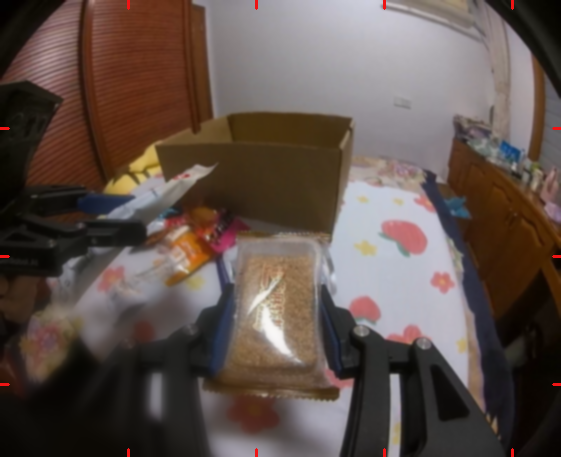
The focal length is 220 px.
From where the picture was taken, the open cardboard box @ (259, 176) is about 0.269 metres away.
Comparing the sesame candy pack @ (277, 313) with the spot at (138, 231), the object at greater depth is the spot at (138, 231).
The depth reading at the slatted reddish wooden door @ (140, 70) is 0.675 metres.
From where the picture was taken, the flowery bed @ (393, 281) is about 0.219 metres away.
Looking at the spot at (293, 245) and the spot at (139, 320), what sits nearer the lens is the spot at (293, 245).
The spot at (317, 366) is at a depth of 0.074 metres.
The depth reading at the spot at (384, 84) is 1.404 metres.
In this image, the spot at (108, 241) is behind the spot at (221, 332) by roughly 0.024 metres.
